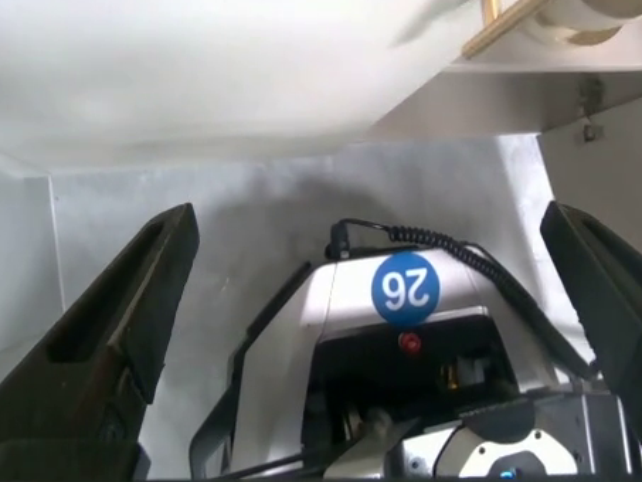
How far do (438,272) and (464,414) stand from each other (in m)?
0.227

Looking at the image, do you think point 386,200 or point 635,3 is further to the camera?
point 386,200

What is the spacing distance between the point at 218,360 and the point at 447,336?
0.372m

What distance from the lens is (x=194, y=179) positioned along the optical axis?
0.735 metres

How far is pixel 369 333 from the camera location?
1.895ft

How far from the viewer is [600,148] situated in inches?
26.46

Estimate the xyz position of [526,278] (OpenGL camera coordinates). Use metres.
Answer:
(0.415, -0.076, -0.907)

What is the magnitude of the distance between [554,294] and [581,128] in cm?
37.7

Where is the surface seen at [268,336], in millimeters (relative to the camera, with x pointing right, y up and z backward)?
(-63, -117, -561)

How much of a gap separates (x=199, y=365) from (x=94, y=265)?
22.3 centimetres

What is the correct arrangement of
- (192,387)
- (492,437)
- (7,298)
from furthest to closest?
(192,387), (7,298), (492,437)

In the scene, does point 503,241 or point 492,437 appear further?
point 503,241

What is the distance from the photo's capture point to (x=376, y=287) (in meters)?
0.578

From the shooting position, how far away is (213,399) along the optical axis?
2.474 ft

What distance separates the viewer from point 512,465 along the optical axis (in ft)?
1.302

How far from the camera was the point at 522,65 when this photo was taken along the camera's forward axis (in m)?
0.417

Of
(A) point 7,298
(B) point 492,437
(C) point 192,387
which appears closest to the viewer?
(B) point 492,437

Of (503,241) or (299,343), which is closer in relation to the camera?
(299,343)

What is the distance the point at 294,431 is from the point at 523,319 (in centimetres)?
35.6

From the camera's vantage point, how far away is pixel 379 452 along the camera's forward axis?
0.377m

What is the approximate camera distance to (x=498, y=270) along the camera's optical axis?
0.623 metres

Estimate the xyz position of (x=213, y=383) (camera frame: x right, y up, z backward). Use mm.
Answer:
(-175, -233, -755)

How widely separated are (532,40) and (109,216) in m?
0.608
